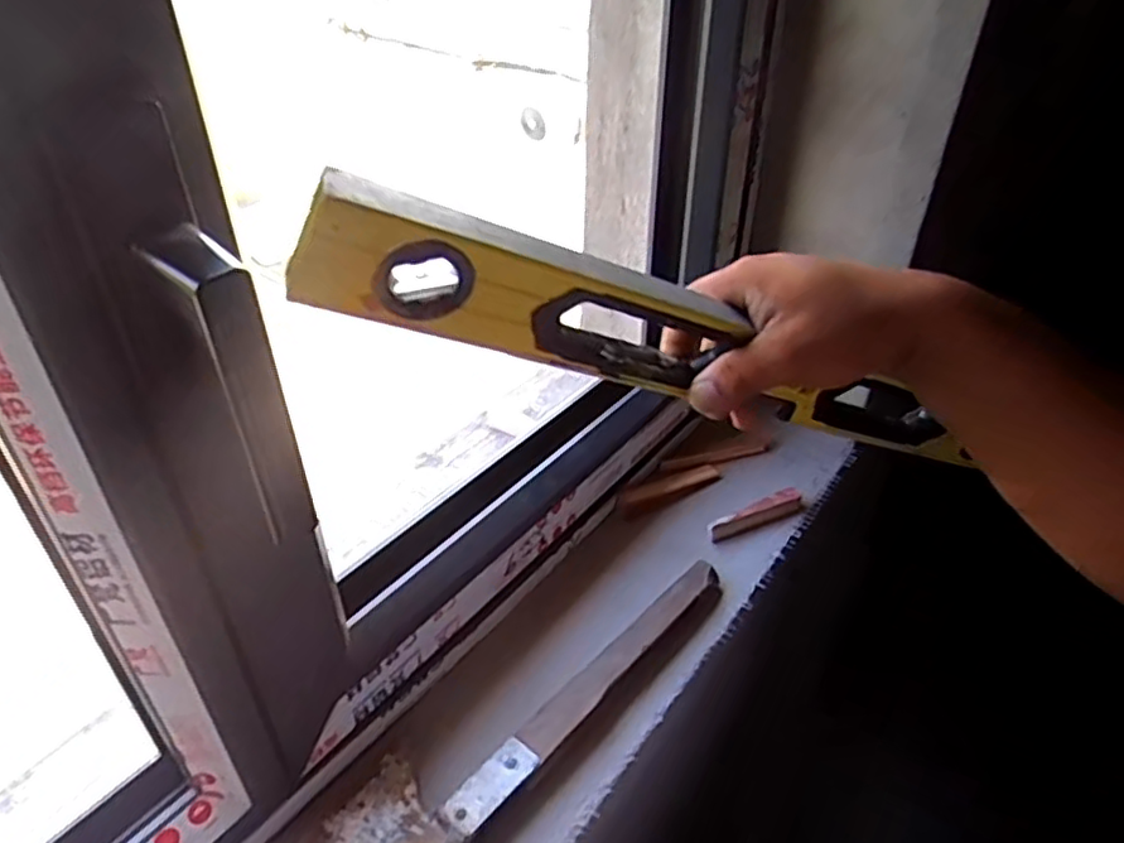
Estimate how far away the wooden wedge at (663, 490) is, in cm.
77.0
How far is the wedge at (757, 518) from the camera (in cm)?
73.5
